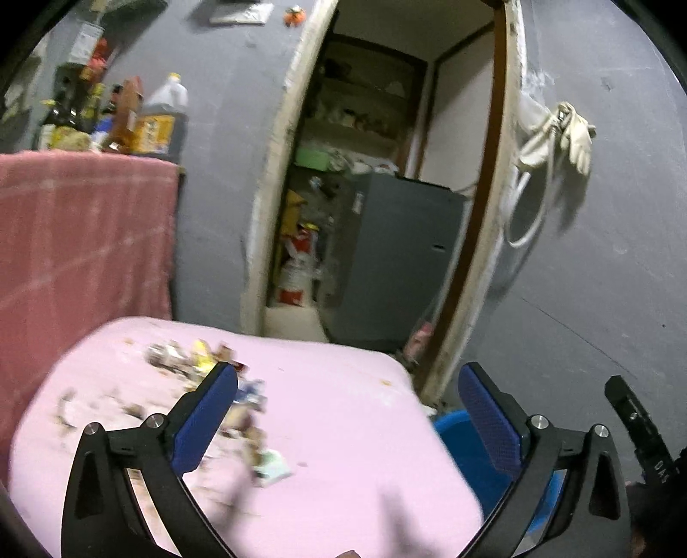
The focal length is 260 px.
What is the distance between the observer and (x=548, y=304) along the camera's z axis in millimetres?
639

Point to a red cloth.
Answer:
[86, 231]

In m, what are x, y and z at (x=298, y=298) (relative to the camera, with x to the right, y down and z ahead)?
(-0.299, 0.060, 1.662)

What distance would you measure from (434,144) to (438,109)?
0.952 ft

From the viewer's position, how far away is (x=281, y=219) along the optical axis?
4.915ft

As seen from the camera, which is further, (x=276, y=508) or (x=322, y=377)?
(x=322, y=377)

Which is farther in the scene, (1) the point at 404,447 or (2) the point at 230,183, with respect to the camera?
(2) the point at 230,183

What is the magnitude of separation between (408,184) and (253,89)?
2.408 ft

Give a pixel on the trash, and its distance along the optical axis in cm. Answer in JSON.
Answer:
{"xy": [202, 357], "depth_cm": 24.1}

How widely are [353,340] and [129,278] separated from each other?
1.035 m

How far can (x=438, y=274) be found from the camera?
1222mm

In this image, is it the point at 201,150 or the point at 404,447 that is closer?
the point at 404,447

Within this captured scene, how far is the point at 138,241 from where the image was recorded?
1.229ft

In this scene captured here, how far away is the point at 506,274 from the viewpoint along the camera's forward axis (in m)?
0.818

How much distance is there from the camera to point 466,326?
2.895 feet

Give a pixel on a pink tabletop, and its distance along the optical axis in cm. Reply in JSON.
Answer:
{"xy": [343, 429], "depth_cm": 23.8}

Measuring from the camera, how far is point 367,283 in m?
1.150

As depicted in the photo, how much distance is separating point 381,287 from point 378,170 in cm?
109.3

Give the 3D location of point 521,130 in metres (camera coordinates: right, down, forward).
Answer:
(0.592, -0.535, 0.617)

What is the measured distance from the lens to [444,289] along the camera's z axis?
48.09 inches
